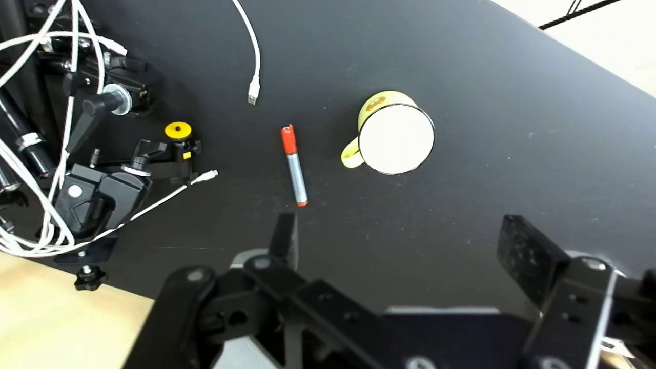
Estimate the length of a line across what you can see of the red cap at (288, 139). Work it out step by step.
Physical size ≈ 4.0 cm
Edges: (286, 126), (291, 153)
Size in the image = √((291 − 286)² + (153 − 126)²) = 27 px
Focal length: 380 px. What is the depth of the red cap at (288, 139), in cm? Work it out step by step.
Distance = focal length × physical size ÷ size in the image = 380 × 4.0 ÷ 27 = 56.3 cm
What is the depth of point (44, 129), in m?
0.472
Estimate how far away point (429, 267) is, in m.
0.683
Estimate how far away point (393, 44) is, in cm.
50.0
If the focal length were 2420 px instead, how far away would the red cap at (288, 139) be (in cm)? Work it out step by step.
Distance = focal length × physical size ÷ size in the image = 2420 × 4.0 ÷ 27 = 358.5 cm
